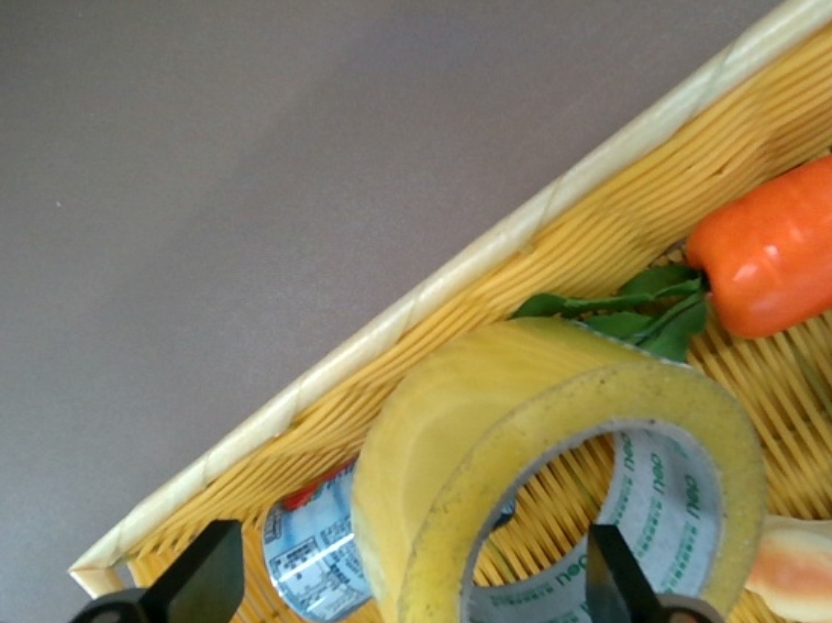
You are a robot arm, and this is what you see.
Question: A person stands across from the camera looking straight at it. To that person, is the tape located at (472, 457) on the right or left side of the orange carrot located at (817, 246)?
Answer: Right

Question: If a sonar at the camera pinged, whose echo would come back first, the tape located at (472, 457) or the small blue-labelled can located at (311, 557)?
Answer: The tape

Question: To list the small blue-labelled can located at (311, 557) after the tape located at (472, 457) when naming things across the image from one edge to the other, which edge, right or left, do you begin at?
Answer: Right

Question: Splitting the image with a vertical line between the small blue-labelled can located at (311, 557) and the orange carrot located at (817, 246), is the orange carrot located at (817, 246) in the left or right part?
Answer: Right

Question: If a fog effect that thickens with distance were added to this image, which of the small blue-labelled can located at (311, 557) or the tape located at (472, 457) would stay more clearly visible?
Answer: The tape

